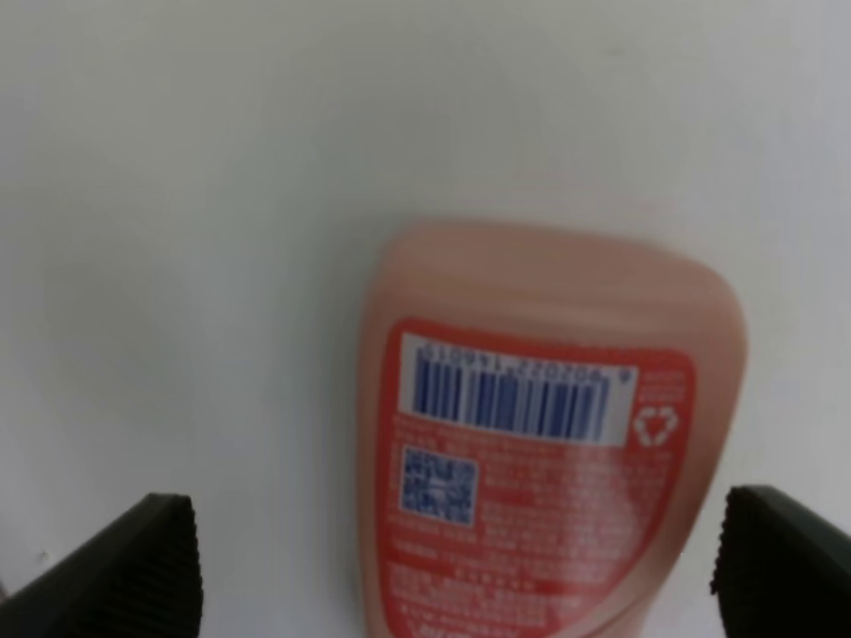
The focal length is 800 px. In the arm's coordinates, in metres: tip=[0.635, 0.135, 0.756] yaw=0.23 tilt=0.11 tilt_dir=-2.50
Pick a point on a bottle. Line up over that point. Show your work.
Bottle: pixel (551, 372)
Spot straight below the gripper: (456, 500)
Error right in the picture ≈ 0.013 m
Error up in the picture ≈ 0.023 m
Picture right, in the arm's axes = (cos(yaw), sin(yaw)) = (cos(0.23), sin(0.23)) = (0.974, 0.228)
Picture up, in the arm's axes = (-sin(yaw), cos(yaw)) = (-0.228, 0.974)
Move = error right × picture right + error up × picture up = 0.013 × (0.974, 0.228) + 0.023 × (-0.228, 0.974) = (0.007, 0.025) m
New position = tip + move = (0.635, 0.135) + (0.007, 0.025) = (0.642, 0.160) m
Length of the move = √(0.007² + 0.025²) = 0.026 m
Lined up before the move (within 0.02 m)? 0.026 ≥ 0.02, so no
